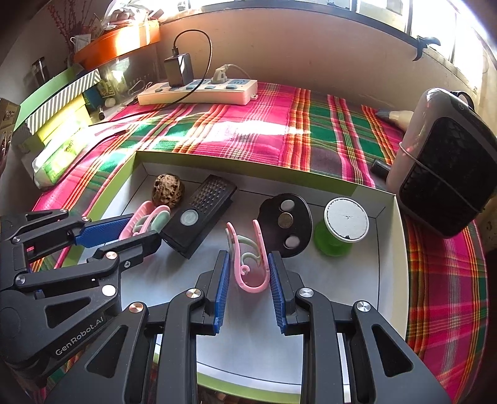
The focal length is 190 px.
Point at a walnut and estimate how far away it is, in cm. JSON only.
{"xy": [168, 188], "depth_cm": 14.5}
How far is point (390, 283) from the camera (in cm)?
9.9
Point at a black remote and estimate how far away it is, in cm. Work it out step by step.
Location: (199, 214)
Opposite edges: (183, 200), (215, 225)
Size in pixels = √((215 - 183)² + (225 - 200)²) = 41 px
Physical size ≈ 3.0 cm
Distance from the camera = focal length × physical size / size in pixels = 190 × 3.0 / 41 = 13.9 cm
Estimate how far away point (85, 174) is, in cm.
20.5
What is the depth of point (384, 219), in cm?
13.2
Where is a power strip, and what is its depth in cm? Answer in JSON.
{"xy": [199, 90], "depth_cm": 28.4}
